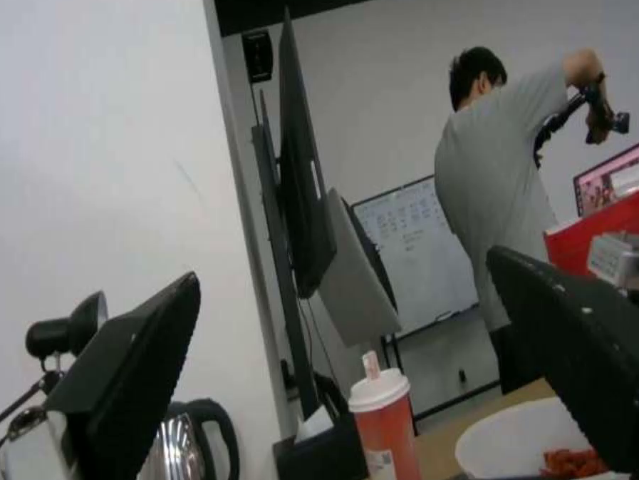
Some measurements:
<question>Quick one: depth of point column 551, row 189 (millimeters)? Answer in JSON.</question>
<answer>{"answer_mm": 3558}</answer>
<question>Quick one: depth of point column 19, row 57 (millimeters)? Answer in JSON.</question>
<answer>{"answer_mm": 946}</answer>
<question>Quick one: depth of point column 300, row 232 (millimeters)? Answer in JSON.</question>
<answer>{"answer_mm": 1096}</answer>
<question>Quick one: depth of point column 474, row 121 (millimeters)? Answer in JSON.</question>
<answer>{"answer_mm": 1342}</answer>
